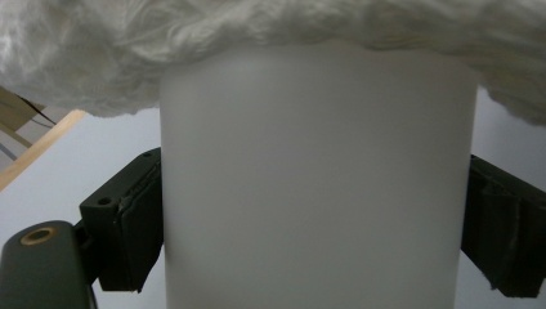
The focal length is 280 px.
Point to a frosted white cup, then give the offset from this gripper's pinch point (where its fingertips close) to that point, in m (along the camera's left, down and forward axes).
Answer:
[316, 193], offset (0.000, 0.001, -0.054)

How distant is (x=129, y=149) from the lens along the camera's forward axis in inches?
11.20

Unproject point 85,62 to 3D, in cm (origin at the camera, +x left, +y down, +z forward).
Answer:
(4.6, -2.3, 6.9)

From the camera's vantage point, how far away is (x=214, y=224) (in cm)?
6.3

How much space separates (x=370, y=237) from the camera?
0.061m

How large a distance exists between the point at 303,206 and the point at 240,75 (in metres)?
0.031

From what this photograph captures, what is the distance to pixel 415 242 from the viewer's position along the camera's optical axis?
0.205 ft

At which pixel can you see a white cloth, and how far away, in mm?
[271, 39], 56 mm

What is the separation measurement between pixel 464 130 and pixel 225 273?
0.064m

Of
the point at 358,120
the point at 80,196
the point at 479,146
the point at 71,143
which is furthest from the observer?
the point at 71,143

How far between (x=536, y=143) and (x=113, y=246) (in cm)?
21.9

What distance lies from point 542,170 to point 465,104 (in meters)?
0.138

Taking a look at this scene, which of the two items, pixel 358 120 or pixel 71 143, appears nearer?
pixel 358 120

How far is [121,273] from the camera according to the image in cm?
7.0

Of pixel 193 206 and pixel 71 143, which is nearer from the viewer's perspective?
pixel 193 206

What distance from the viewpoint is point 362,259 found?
0.199ft

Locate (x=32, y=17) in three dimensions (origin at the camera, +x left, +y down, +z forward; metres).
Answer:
(0.055, -0.031, 0.063)

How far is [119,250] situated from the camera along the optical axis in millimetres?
68

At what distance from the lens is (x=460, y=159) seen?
0.065 meters
